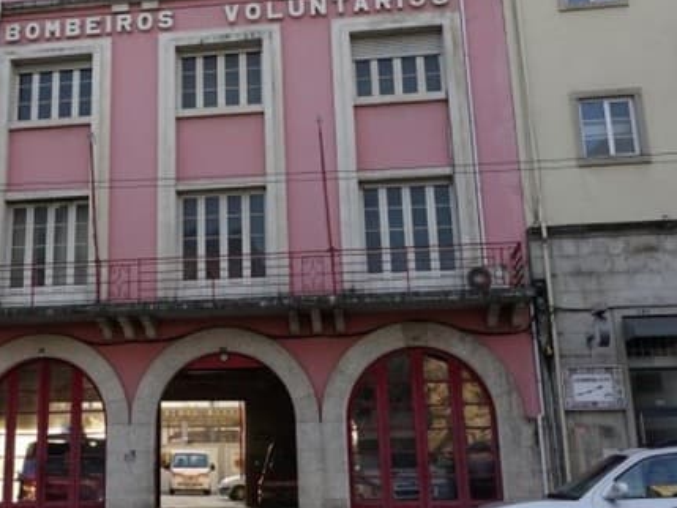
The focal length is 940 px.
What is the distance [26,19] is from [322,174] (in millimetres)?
7427

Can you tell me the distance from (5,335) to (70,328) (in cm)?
131

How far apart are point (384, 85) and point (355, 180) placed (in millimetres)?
2230

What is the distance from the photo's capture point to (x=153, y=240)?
718 inches

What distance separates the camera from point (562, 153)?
1843cm

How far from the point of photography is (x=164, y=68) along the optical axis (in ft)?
62.7

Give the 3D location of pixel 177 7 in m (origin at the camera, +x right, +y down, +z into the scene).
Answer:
(-3.40, -5.25, 19.52)

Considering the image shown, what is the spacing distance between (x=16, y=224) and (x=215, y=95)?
4.92 meters

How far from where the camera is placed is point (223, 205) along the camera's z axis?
18.6m

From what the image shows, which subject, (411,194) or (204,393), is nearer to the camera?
(411,194)

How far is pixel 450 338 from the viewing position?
1772 cm

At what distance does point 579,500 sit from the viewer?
9.76 metres

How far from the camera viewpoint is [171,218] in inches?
721

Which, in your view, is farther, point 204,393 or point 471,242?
point 204,393

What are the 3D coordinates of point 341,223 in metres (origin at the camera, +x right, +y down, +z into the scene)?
(0.04, -0.60, 18.20)

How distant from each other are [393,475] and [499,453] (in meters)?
1.89

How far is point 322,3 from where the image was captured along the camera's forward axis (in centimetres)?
1933

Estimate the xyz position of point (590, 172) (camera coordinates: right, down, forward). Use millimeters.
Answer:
(4641, -1538, 18311)

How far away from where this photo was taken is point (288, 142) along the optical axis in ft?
61.1

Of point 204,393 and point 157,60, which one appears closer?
point 157,60

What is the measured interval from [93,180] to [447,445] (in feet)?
27.5
